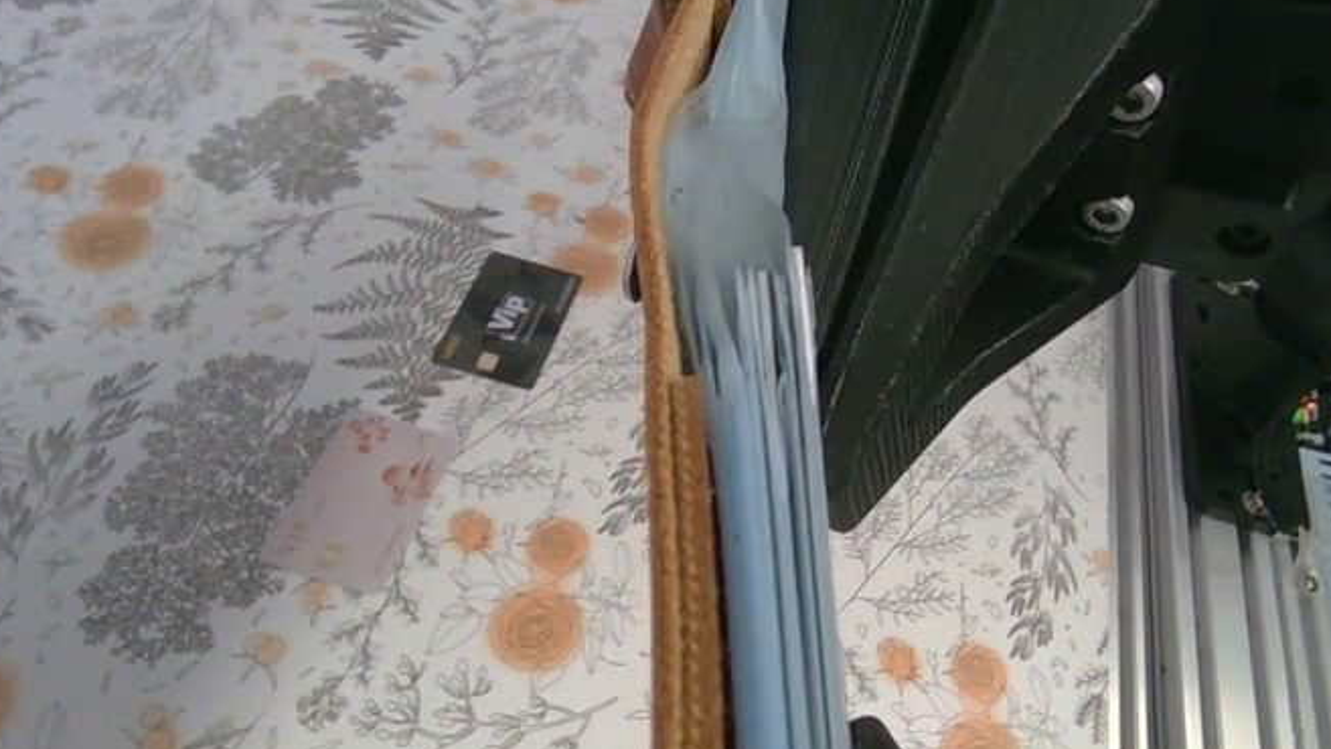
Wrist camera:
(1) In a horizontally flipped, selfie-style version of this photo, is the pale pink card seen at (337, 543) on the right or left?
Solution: right
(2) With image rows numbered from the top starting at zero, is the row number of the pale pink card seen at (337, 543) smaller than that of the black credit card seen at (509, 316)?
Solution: no
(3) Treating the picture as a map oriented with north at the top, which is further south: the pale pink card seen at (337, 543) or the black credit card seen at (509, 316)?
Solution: the pale pink card
